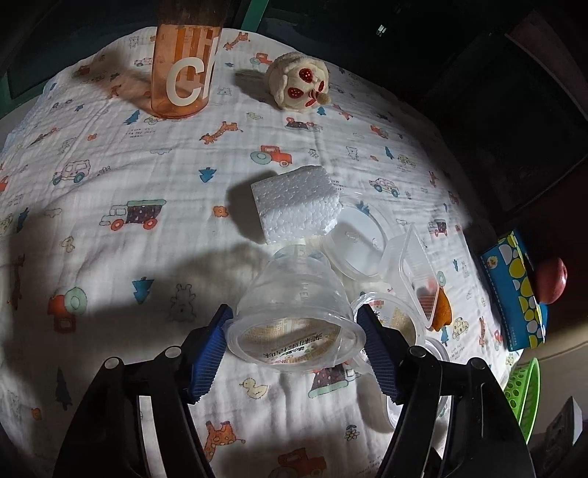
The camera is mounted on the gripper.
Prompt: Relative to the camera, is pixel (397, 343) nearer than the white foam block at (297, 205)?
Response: Yes.

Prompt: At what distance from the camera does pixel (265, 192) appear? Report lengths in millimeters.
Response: 168

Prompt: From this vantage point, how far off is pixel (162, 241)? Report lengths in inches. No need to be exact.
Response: 6

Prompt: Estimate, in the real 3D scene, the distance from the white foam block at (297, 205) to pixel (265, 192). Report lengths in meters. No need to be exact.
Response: 0.03

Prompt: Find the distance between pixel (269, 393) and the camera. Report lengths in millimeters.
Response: 130

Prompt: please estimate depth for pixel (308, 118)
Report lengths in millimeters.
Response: 282

